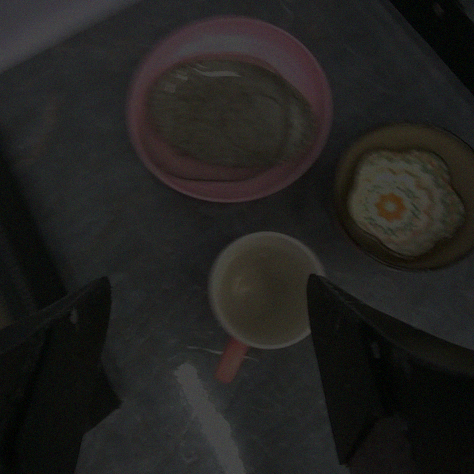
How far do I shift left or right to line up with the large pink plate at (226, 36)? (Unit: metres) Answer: 0.017 metres to the right
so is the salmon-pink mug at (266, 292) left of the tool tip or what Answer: no
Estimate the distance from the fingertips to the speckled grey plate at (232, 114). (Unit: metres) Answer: 0.290 metres
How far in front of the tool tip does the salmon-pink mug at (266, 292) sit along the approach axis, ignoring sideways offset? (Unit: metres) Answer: 0.086 metres
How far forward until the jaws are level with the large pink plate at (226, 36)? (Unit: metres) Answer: 0.342 metres
